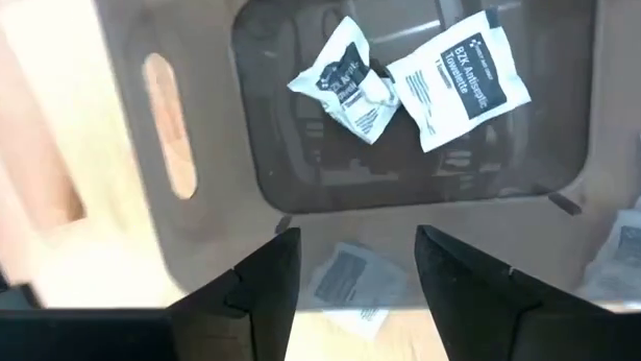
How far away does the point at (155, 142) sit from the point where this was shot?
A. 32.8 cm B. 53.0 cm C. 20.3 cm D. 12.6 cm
D
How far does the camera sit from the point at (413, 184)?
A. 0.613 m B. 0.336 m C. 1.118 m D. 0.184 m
D
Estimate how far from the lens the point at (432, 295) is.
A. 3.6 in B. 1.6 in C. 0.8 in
A
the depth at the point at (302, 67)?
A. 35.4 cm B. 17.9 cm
B
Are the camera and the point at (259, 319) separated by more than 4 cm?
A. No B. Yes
B
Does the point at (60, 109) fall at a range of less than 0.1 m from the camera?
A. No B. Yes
A
